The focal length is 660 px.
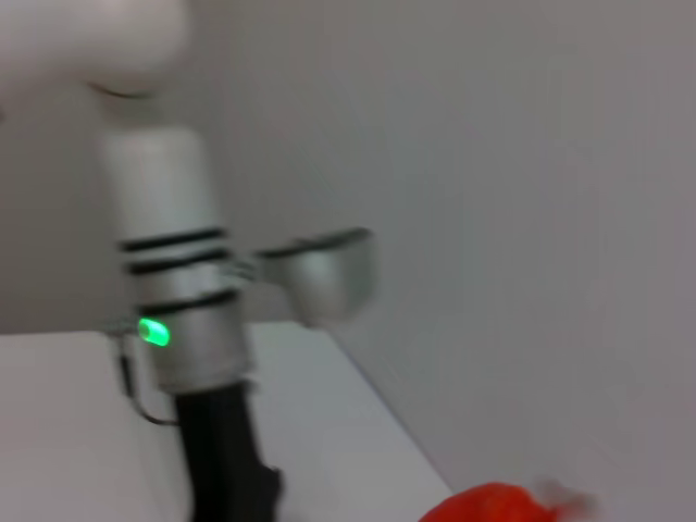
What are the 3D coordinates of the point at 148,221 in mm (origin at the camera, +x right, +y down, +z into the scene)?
(-126, -25, 404)

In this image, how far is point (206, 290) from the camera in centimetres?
40.6

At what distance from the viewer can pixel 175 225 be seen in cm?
40.5

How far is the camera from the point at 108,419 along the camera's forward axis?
660 mm

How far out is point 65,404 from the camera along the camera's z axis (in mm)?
668

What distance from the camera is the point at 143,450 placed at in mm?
634

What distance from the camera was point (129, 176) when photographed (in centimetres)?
40.4

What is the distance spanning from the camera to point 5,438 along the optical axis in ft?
2.00

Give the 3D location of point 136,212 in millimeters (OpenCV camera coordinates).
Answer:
(-134, -30, 405)

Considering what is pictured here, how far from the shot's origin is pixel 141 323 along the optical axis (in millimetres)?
414

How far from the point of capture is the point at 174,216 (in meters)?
0.41
